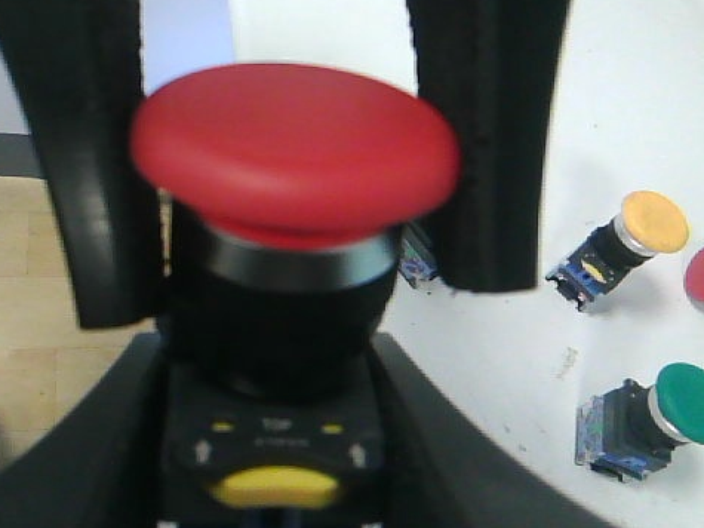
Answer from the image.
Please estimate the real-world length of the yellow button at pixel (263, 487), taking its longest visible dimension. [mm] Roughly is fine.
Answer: 15 millimeters.
